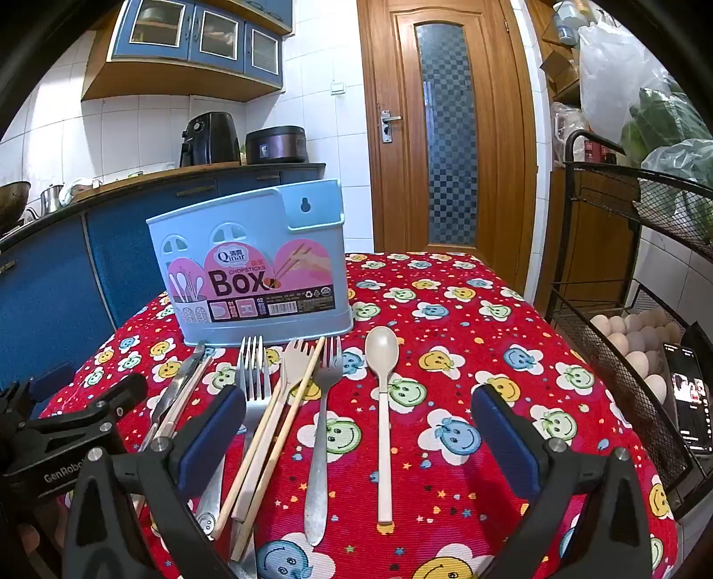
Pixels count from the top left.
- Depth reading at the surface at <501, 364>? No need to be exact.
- Approximately 20 centimetres.
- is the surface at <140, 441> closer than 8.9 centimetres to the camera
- Nope.
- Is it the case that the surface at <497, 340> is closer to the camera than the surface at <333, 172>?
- Yep.
